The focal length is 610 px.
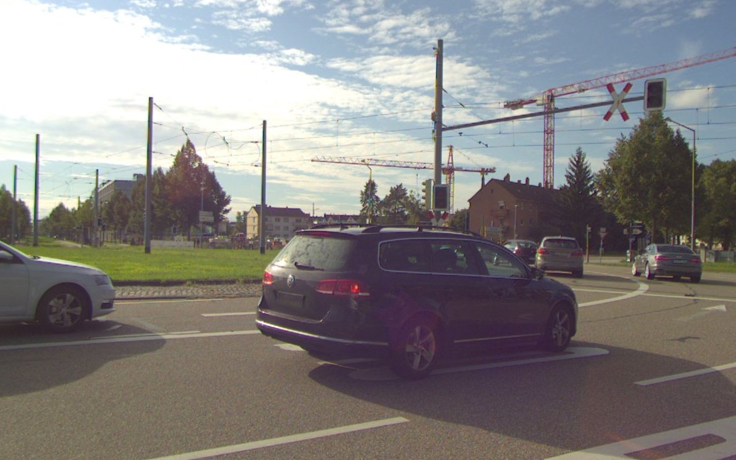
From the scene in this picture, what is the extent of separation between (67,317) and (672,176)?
47494 millimetres

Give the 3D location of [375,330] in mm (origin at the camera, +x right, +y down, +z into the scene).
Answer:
(60, 912, 5766)

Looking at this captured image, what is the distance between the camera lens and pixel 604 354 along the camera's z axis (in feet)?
25.3

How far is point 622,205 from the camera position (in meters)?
52.1

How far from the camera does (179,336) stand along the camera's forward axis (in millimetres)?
7662

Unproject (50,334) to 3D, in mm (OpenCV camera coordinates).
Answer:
(-4073, 1292, 7464)

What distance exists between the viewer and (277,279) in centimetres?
529

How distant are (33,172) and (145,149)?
58.2 feet

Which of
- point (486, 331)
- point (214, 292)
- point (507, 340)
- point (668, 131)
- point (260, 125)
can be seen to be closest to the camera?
point (214, 292)

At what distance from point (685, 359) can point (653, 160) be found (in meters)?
45.2

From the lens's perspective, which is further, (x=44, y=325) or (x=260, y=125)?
(x=260, y=125)

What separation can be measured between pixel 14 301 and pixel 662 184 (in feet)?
157

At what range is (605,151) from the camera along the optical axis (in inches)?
2081

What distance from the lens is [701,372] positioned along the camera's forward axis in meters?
7.00

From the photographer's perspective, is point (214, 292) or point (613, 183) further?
point (613, 183)

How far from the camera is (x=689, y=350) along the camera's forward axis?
818 centimetres

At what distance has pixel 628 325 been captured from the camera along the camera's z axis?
10.4 m

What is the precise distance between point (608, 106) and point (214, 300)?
1931cm

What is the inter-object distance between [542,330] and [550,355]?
0.46 m

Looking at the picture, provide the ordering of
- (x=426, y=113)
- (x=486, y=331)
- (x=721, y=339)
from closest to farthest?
1. (x=486, y=331)
2. (x=721, y=339)
3. (x=426, y=113)

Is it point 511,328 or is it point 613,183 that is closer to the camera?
point 511,328

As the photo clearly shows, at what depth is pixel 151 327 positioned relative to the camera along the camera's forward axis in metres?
8.18

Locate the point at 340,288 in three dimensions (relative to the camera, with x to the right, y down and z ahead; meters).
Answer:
(-0.25, 0.49, 5.24)
